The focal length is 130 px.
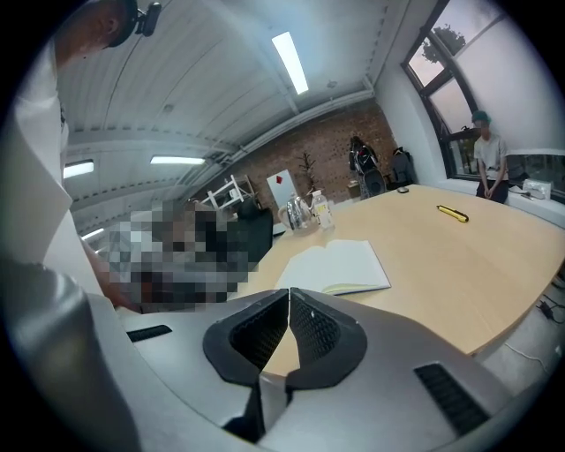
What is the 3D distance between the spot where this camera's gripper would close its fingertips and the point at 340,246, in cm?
35.1

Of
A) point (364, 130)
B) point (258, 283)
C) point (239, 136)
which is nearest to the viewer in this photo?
point (258, 283)

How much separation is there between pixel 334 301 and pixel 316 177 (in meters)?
3.314

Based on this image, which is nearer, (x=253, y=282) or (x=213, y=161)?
(x=253, y=282)

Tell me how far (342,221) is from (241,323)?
700 mm

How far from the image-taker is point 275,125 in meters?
2.934

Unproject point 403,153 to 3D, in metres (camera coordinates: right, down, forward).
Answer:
(2.300, -1.451, 2.000)

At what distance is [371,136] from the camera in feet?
8.083

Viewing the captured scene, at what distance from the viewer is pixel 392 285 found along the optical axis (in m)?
0.215

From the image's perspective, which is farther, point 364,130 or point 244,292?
point 364,130

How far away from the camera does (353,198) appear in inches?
117.22

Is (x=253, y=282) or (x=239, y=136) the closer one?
(x=253, y=282)

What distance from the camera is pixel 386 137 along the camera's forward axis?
2360 millimetres

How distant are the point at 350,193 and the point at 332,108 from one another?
2.049 metres

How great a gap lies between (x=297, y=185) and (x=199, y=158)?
2.301 meters

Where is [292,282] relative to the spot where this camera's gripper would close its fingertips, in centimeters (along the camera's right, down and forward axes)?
(1.7, 10.6, 24.7)

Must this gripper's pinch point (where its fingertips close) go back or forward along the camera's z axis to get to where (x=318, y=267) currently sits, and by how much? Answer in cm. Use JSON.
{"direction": "forward", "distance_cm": 25.2}

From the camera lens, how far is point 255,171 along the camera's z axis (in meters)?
3.488

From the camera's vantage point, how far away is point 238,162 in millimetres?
3519

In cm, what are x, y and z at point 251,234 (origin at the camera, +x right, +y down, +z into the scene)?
(-29.5, 7.4, 101.4)

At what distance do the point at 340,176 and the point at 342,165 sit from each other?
0.255 meters

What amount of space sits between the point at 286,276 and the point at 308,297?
0.334 meters

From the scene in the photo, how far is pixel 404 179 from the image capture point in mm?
2142

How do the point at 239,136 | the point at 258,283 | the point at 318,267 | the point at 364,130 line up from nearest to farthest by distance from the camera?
the point at 318,267 → the point at 258,283 → the point at 364,130 → the point at 239,136

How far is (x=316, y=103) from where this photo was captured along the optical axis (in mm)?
2440

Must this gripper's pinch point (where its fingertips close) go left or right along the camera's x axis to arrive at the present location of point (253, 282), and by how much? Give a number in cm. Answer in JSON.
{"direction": "left", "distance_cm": 12.0}

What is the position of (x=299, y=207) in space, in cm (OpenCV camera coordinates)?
(5.8, -9.6, 70.6)
